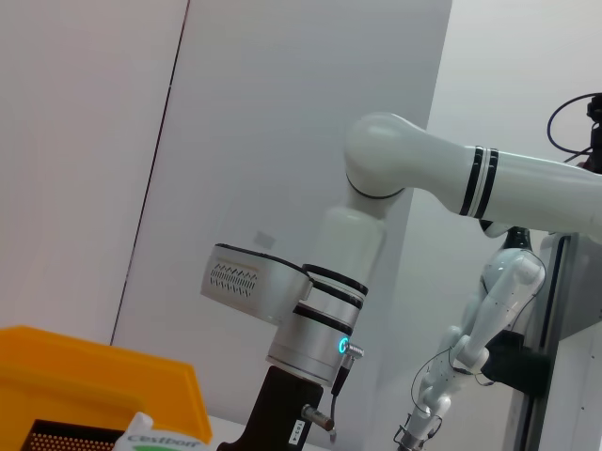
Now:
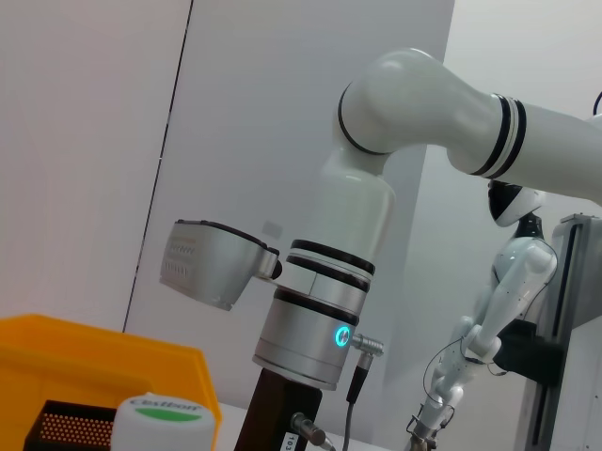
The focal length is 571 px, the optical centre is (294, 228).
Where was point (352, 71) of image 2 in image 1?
[346, 84]
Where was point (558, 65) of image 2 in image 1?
[547, 78]
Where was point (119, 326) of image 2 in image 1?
[107, 338]
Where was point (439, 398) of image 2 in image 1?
[427, 408]
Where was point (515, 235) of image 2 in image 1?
[504, 246]
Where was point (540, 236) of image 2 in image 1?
[528, 247]
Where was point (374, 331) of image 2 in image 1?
[365, 344]
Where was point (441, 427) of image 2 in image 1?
[428, 437]
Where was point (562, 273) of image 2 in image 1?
[549, 285]
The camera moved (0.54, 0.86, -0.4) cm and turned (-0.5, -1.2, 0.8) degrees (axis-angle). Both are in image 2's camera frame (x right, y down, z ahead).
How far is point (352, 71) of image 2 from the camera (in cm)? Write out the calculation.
Match in image 1: (346, 84)
Lens distortion: small
Without the rotation = (346, 84) rotated by (0.5, 1.2, -0.8) degrees = (356, 78)
Parallax in y = 78 - 71 = 7 px, too small to triangulate
Depth ≈ 84.4 cm
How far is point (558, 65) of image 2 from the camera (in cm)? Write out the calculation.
Match in image 1: (547, 78)
Lens distortion: small
Without the rotation = (547, 78) rotated by (0.5, 1.2, -0.8) degrees = (560, 68)
Parallax in y = 68 - 65 = 3 px, too small to triangulate
Depth ≈ 218.2 cm
